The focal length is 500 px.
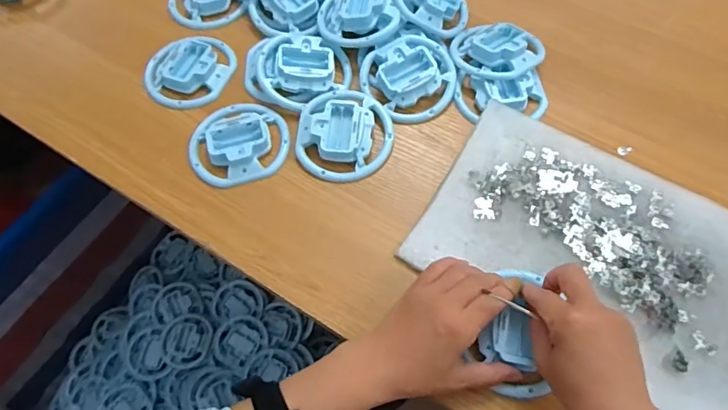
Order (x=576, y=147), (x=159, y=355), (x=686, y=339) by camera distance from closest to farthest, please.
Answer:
1. (x=686, y=339)
2. (x=576, y=147)
3. (x=159, y=355)

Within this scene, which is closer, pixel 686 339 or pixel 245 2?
pixel 686 339

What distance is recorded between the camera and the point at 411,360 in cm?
36.5

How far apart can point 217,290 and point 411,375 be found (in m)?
0.73

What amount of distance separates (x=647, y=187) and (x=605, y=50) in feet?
0.61

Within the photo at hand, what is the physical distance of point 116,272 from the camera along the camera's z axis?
105.5 cm

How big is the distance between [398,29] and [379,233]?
241 mm

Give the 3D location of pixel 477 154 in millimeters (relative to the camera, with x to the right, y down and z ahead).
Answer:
(116, -52, 502)

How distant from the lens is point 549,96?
548mm

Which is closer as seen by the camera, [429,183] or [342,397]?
[342,397]

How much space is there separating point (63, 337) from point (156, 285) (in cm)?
19.3

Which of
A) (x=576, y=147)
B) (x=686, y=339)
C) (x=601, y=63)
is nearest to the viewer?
(x=686, y=339)

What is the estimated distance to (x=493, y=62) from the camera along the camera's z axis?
535mm

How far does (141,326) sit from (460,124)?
31.16 inches

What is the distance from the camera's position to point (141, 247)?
107.8cm

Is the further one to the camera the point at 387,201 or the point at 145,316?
the point at 145,316

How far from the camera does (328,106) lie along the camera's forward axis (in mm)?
511

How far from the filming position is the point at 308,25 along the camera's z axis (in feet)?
1.91

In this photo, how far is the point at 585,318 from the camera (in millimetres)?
337

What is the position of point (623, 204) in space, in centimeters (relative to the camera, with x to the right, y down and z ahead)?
(25.0, -0.1, 47.0)

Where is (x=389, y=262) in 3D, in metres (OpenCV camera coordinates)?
(0.024, 0.054, 0.463)

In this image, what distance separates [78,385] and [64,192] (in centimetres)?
40.1

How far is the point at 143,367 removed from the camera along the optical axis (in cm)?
97.1
